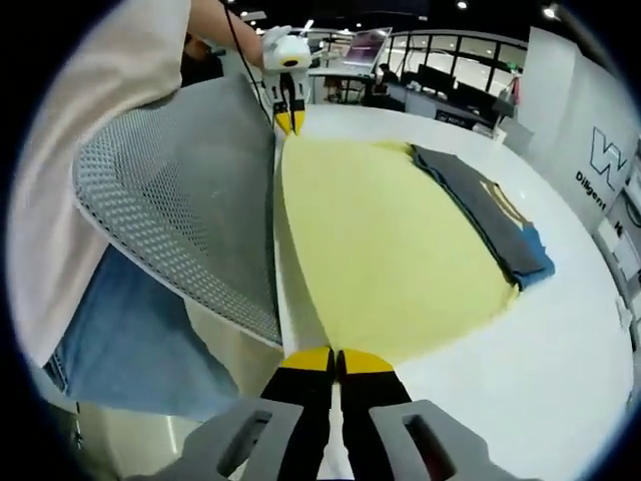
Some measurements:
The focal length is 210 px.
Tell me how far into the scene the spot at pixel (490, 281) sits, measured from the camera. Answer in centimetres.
19.3
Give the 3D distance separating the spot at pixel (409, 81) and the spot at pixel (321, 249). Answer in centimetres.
296.3
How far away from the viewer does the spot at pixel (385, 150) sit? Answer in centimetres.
36.5
